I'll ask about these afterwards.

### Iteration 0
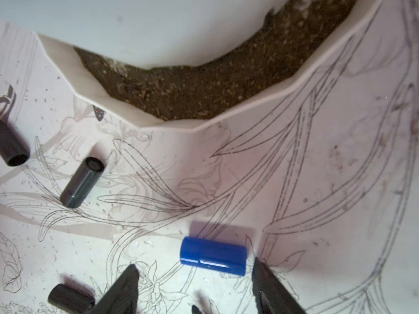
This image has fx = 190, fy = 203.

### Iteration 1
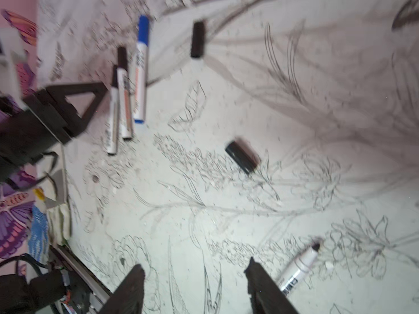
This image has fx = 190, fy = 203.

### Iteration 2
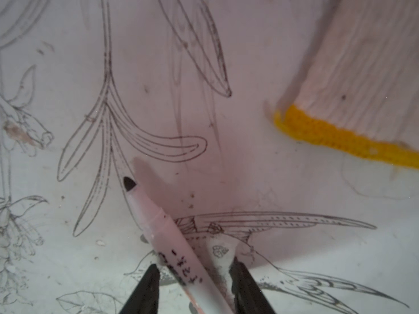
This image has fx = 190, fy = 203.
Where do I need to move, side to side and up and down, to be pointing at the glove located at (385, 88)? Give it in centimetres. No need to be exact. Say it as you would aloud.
Right: six centimetres, up: eight centimetres.
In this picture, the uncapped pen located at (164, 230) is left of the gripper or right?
Left.
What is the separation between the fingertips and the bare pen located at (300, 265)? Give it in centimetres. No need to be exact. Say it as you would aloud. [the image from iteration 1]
Twelve centimetres.
